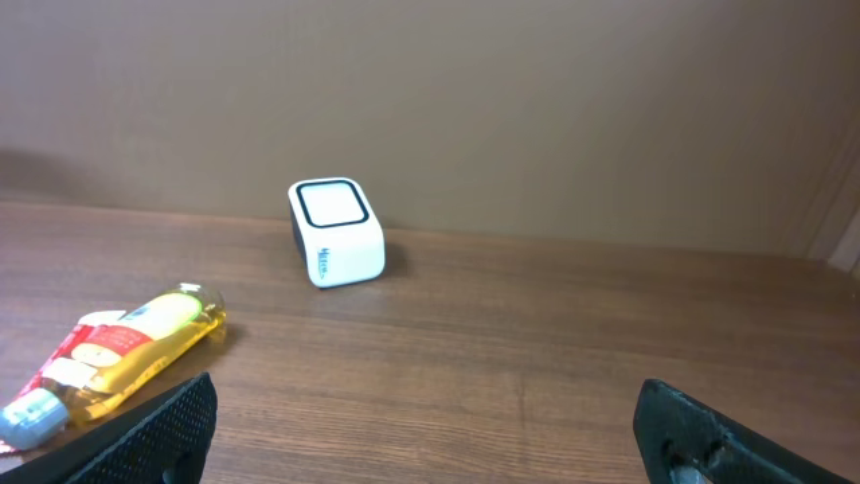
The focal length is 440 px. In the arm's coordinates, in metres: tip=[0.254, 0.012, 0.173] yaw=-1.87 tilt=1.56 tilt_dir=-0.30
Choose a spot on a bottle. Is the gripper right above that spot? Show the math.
Bottle: pixel (105, 363)
Spot straight below the gripper: below the image
Error right in the image ~ -0.220 m
Error up in the image ~ 0.167 m
Image right, in the arm's axes = (cos(yaw), sin(yaw)) = (cos(-1.87), sin(-1.87)) = (-0.295, -0.956)
Image up, in the arm's axes = (-sin(yaw), cos(yaw)) = (0.956, -0.295)
Move = error right * image right + error up * image up = -0.220 * (-0.295, -0.956) + 0.167 * (0.956, -0.295) = (0.225, 0.161) m
New position = tip + move = (0.254, 0.012) + (0.225, 0.161) = (0.479, 0.173) m
Length of the move = sqrt(0.225**2 + 0.161**2) = 0.277 m
Lined up (within 0.02 m)? 0.277 >= 0.02, so no
